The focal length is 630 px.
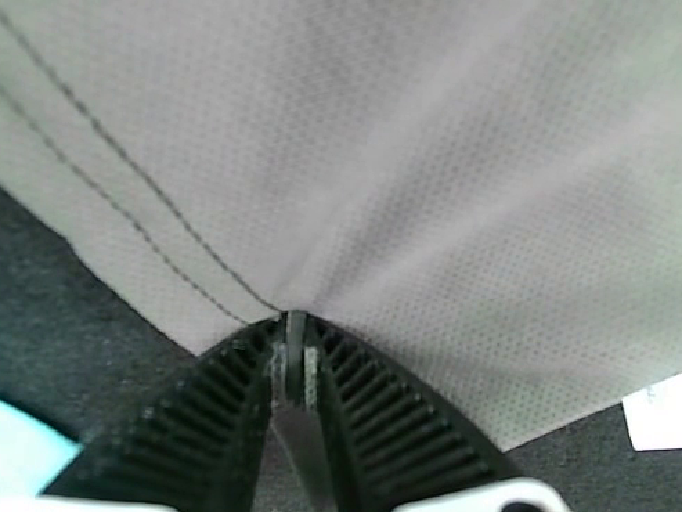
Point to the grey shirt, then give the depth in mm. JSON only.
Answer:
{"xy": [451, 150], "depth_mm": 117}

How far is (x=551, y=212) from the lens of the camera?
0.496ft

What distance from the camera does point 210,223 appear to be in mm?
124

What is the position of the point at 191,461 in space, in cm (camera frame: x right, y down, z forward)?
(-2.5, 3.4, 10.7)

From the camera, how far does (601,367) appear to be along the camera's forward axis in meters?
0.168

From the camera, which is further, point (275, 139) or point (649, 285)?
point (649, 285)

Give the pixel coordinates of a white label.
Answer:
[671, 410]

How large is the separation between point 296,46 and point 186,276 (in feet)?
0.206

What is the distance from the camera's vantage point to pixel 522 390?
0.169 m

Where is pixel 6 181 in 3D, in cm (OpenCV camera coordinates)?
(-7.4, -1.6, 14.0)

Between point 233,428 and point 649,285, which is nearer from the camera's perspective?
point 233,428

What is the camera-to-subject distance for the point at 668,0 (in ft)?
0.359

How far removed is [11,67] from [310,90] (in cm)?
6.4

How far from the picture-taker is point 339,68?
0.352 feet

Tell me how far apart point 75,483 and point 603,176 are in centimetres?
12.6

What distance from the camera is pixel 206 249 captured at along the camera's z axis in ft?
0.429

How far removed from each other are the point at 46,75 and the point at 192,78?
2.9cm

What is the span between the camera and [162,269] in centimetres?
14.7
